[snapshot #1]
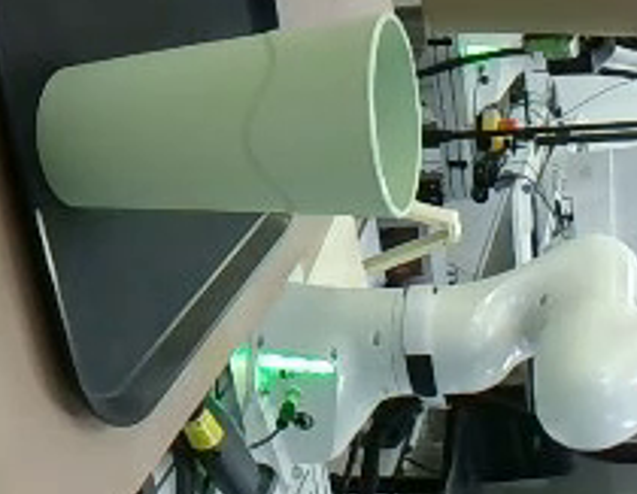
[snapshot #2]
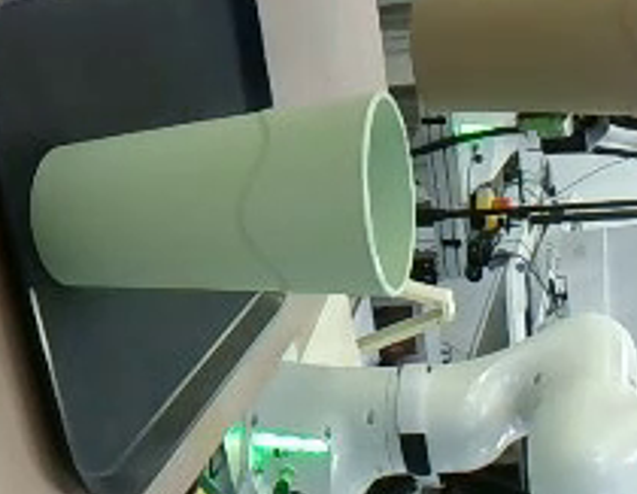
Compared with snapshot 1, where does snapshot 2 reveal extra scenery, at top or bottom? top
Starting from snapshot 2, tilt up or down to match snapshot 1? down
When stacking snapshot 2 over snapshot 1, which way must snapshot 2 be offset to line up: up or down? up
